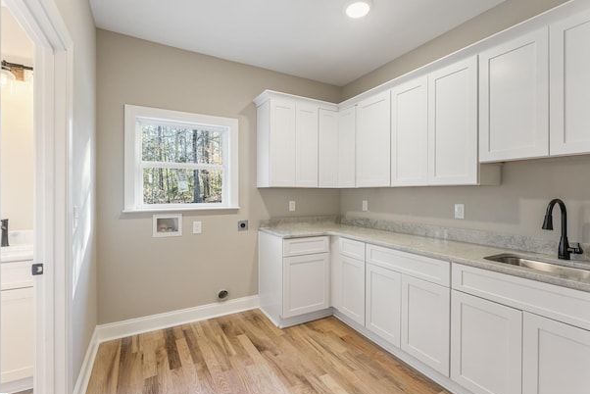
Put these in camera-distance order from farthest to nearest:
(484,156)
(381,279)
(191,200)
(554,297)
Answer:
(191,200) > (381,279) > (484,156) > (554,297)

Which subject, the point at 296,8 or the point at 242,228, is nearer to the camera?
the point at 296,8

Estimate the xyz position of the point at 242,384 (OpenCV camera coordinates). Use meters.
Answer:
(-0.37, 1.31, 1.94)

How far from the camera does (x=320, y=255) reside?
2.88m

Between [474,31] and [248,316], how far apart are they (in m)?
3.40

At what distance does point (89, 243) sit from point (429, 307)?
258 centimetres

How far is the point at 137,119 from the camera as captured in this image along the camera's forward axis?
8.65 ft

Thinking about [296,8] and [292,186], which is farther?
[292,186]

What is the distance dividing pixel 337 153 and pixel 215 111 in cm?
149

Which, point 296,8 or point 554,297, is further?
point 296,8

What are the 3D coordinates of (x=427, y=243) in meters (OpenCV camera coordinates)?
(1.10, 0.38, 2.31)

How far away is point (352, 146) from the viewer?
3.15 meters

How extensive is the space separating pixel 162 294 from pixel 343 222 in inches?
89.7

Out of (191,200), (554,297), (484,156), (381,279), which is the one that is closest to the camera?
(554,297)

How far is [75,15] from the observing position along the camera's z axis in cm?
168

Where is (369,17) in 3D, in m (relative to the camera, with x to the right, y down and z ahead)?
(0.63, -1.50, 2.30)

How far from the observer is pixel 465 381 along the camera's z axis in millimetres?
1761

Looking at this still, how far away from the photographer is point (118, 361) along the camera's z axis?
218 centimetres

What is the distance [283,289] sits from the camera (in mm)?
2688

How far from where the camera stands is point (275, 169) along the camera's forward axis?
2.97 meters

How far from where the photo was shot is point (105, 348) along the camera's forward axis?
2.35 m

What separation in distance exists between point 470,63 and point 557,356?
1.87 m

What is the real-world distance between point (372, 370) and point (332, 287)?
0.92 metres
